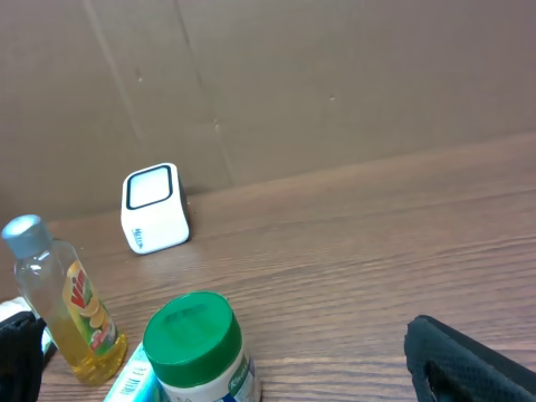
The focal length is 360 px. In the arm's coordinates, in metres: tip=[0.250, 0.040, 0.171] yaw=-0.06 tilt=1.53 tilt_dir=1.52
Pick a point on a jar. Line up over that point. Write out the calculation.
Jar: at (198, 348)
Spot straight below the gripper: below the image
Gap right in the image ≈ -0.054 m
Gap up in the image ≈ 0.094 m
Image right, in the arm's axes = (cos(yaw), sin(yaw)) = (cos(-0.06), sin(-0.06)) = (0.998, -0.060)
Image up, in the arm's axes = (-sin(yaw), cos(yaw)) = (0.060, 0.998)
Move = gap right × image right + gap up × image up = -0.054 × (0.998, -0.060) + 0.094 × (0.060, 0.998) = (-0.048, 0.097) m
New position = tip + move = (0.250, 0.040) + (-0.048, 0.097) = (0.202, 0.137) m
Distance to move = √((-0.048)² + 0.097²) = 0.108 m
Lined up before moving (within 0.02 m)? 0.108 ≥ 0.02, so no
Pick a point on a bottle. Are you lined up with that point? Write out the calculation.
Bottle: at (67, 298)
Spot straight below the gripper: below the image
Gap right in the image ≈ -0.174 m
Gap up in the image ≈ 0.166 m
Image right, in the arm's axes = (cos(yaw), sin(yaw)) = (cos(-0.06), sin(-0.06)) = (0.998, -0.060)
Image up, in the arm's axes = (-sin(yaw), cos(yaw)) = (0.060, 0.998)
Move = gap right × image right + gap up × image up = -0.174 × (0.998, -0.060) + 0.166 × (0.060, 0.998) = (-0.164, 0.176) m
New position = tip + move = (0.250, 0.040) + (-0.164, 0.176) = (0.086, 0.216) m
Distance to move = √((-0.164)² + 0.176²) = 0.241 m
Lined up (within 0.02 m)? 0.241 ≥ 0.02, so no
